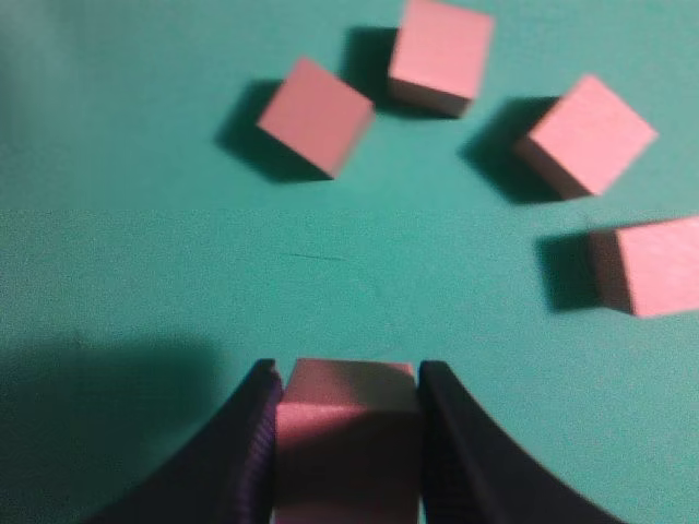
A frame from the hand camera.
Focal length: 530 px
how far between the point at (105, 353) and the point at (70, 318)
A: 7 centimeters B: 2 centimeters C: 4 centimeters

B

how far between the point at (625, 211) and the point at (635, 451)
A: 5 centimeters B: 10 centimeters

B

how far between the point at (334, 31) and the point at (489, 19)
A: 7 centimeters B: 14 centimeters C: 67 centimeters D: 31 centimeters

A

Camera distance of the point at (489, 19)?
A: 38 centimeters B: 19 centimeters

B

Is the point at (415, 247) out past 32 centimeters from the camera?
A: Yes B: No

B

How far does the camera sit from the point at (635, 451)?
A: 41 centimeters B: 22 centimeters C: 6 centimeters D: 11 centimeters

B

Camera-to-point at (625, 211) range?
A: 41 centimeters B: 21 centimeters

B

